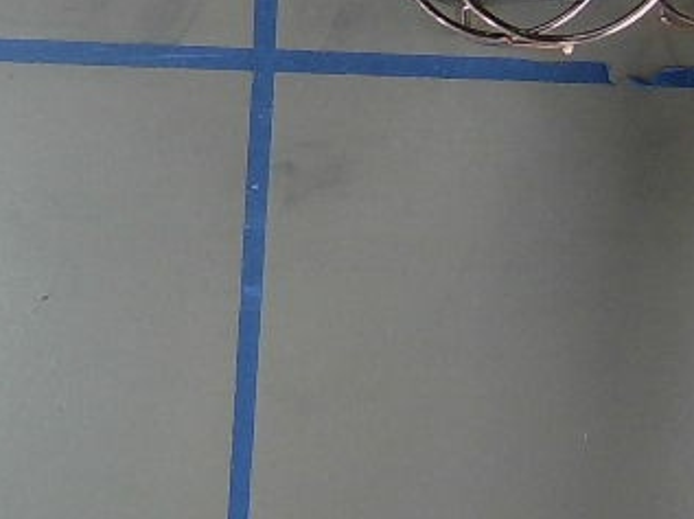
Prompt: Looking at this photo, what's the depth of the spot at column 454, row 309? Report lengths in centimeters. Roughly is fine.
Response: Along the camera's viewing axis, the spot at column 454, row 309 is 48 cm out.

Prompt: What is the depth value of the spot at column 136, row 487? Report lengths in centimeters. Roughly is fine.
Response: The scene depth at the spot at column 136, row 487 is 47 cm.

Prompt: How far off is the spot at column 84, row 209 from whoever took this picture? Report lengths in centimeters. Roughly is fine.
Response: Seen from the camera, the spot at column 84, row 209 lies at a depth of 44 cm.

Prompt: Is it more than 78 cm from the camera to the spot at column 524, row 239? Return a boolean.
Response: False

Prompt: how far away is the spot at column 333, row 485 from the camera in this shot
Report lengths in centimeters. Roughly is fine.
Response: Measured from the camera, the spot at column 333, row 485 is 49 cm away.

